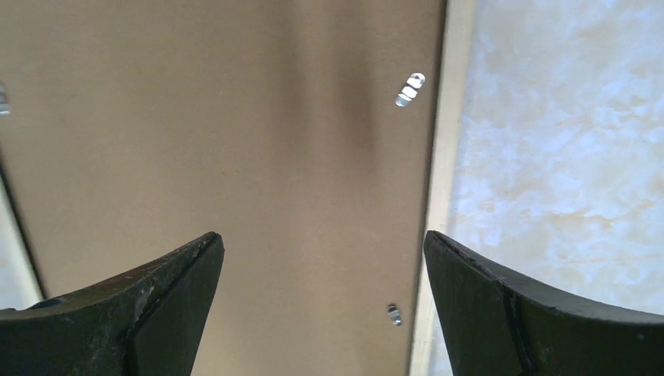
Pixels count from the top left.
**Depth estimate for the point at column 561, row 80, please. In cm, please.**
22.6 cm.

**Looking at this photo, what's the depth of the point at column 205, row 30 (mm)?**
221 mm.

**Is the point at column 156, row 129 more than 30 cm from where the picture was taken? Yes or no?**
No.

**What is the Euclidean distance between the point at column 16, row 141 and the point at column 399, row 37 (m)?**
0.288 m.

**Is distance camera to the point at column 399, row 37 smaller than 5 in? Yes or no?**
No.

